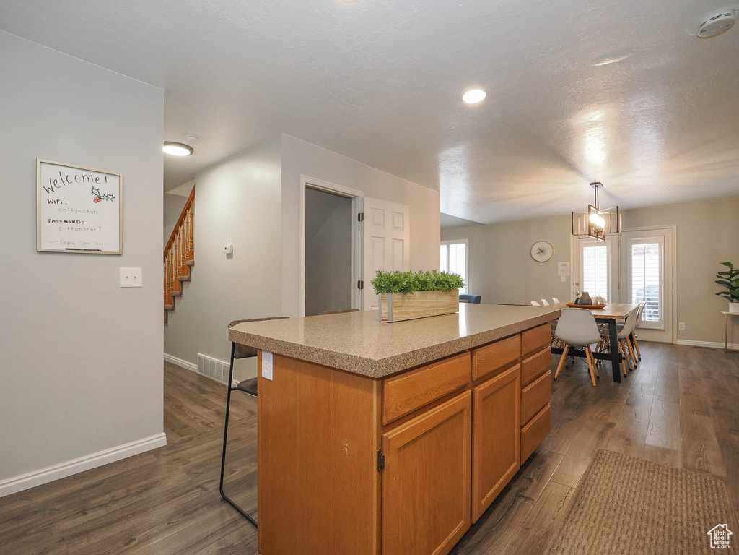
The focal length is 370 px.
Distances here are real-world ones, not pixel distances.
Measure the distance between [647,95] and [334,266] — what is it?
3.43 metres

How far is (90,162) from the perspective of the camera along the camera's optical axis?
222 centimetres

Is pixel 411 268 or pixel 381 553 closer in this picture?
pixel 381 553

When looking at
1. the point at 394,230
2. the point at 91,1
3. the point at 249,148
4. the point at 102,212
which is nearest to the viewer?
the point at 91,1

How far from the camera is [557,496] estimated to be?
1.91 metres

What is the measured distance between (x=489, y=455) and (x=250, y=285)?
268cm

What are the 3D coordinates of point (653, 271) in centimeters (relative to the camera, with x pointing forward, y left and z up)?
(661, -503, 11)

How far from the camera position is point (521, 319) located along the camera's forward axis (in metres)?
1.95

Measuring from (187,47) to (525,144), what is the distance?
295 cm

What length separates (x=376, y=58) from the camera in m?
2.22

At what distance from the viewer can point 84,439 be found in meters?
2.18

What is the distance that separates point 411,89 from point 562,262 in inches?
250

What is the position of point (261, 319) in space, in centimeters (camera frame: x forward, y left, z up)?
(211, 61, -24)

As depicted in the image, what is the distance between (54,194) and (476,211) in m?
6.30

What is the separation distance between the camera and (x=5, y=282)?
194 cm

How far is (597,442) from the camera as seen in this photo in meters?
2.54

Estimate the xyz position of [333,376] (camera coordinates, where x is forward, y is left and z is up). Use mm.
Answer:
(1161, 113, -309)

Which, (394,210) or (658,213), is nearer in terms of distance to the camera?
(394,210)

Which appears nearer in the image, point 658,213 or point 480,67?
point 480,67

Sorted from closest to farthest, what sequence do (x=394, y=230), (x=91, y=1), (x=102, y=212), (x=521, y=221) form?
(x=91, y=1) < (x=102, y=212) < (x=394, y=230) < (x=521, y=221)

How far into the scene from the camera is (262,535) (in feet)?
4.75

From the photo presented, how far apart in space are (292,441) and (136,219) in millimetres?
1898

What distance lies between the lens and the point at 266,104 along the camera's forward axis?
9.15ft
